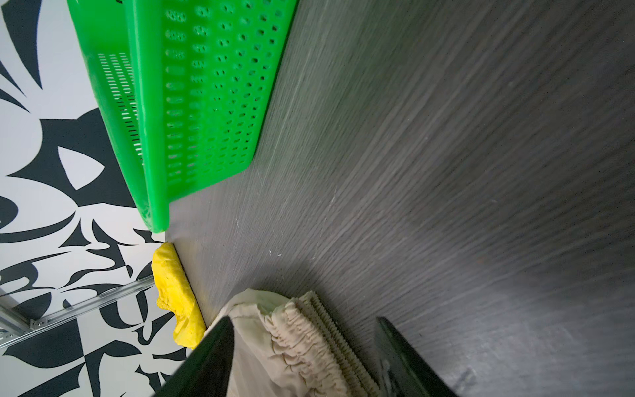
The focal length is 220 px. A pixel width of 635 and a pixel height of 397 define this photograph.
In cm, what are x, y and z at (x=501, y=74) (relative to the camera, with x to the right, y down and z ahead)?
(7.3, -4.4, 8.2)

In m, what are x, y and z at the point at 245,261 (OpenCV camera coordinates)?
(-0.078, 0.075, 0.297)

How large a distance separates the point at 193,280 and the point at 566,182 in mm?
649

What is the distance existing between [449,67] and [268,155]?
14.7 cm

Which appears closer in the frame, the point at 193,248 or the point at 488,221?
the point at 488,221

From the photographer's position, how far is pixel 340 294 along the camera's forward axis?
0.175 metres

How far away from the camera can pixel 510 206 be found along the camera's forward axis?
89 millimetres

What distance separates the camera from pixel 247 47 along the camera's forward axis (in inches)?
5.13

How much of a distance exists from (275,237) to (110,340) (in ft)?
3.164

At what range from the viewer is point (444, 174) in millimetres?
103

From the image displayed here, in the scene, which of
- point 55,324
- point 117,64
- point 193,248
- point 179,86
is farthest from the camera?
point 55,324

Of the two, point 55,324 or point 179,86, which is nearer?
point 179,86

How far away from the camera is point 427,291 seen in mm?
123

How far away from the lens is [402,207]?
0.122 m

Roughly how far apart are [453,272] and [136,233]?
853 mm

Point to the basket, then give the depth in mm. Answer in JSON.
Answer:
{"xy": [191, 103], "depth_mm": 127}

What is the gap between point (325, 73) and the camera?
139 millimetres

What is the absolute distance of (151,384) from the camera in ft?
2.509
